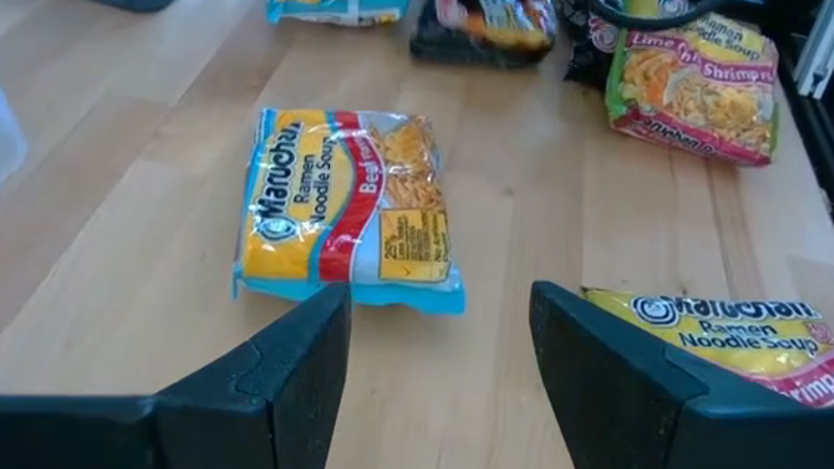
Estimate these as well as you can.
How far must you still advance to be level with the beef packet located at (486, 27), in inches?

11.7 in.

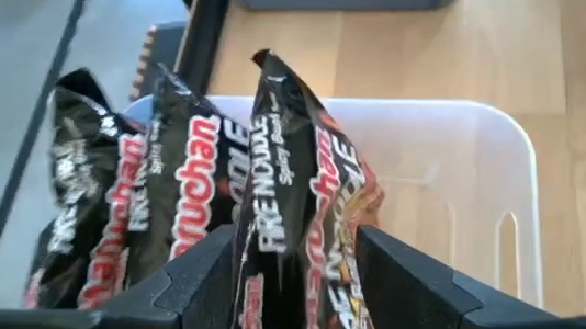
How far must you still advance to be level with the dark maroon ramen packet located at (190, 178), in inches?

1.3 in.

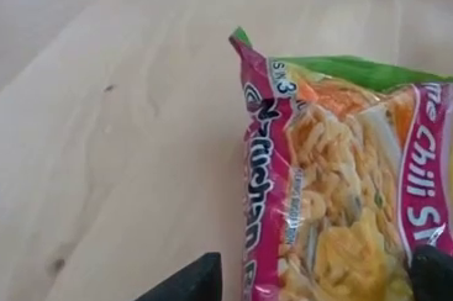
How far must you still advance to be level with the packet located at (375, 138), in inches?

0.9 in.

